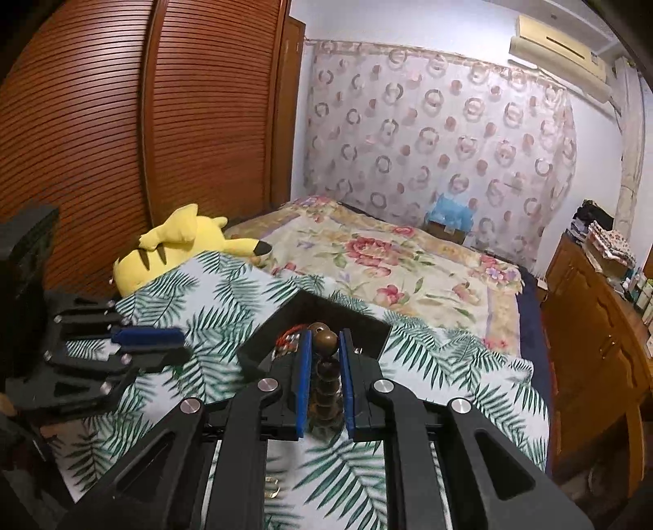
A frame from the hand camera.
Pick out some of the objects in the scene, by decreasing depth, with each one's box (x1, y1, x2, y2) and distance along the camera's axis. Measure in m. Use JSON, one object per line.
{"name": "floral curtain", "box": [304, 41, 576, 266], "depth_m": 1.717}
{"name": "cardboard box", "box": [423, 221, 466, 245], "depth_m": 1.692}
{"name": "floral blanket", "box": [226, 197, 522, 356], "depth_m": 1.034}
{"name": "yellow plush toy", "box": [113, 204, 272, 296], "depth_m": 0.657}
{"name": "black storage box", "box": [236, 291, 391, 381], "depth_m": 0.297}
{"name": "floral blanket", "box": [53, 252, 549, 530], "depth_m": 0.179}

